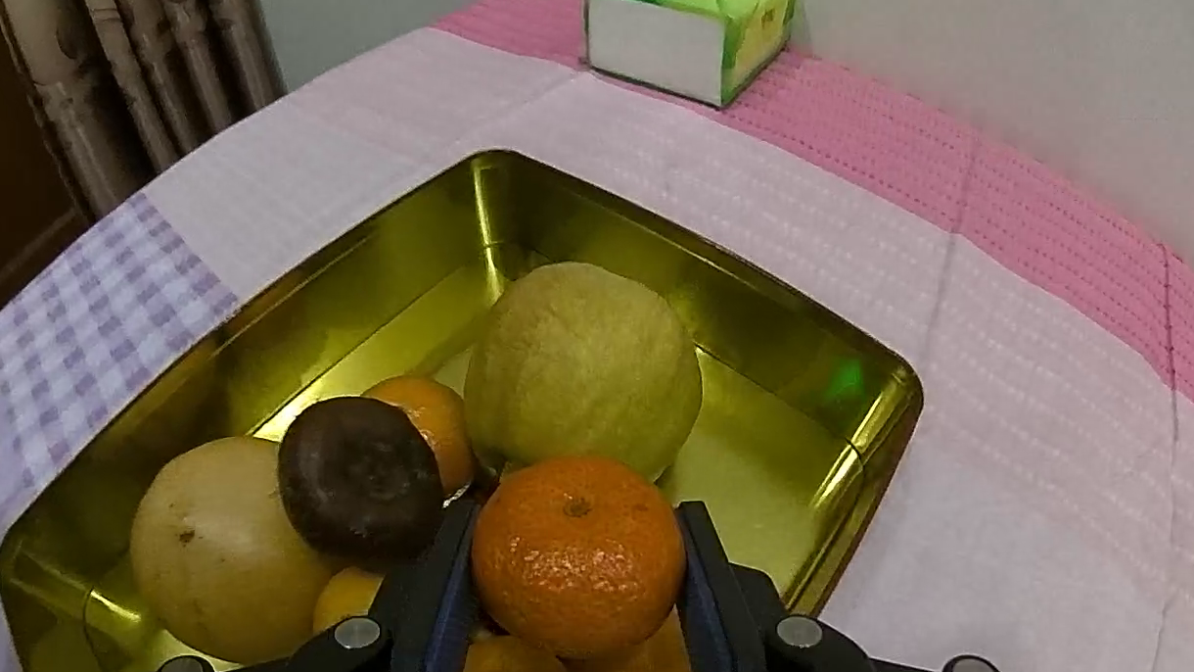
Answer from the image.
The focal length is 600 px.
- Would rotating the camera to the left push the gold metal tray seen at [786, 308] further from the centre of view?
= yes
- If the orange tangerine seen at [577, 554] slid into the dark brown fruit seen at [360, 479], which way would the dark brown fruit seen at [360, 479] get knocked from the camera's view, left or right?
= left
- From the camera's view, would pushing the orange tangerine seen at [577, 554] on its left side make it slide toward the dark brown fruit seen at [360, 479]?
= no
- Pulling the gold metal tray seen at [786, 308] to centre it in the picture: is the leading edge its left or right side?
= left
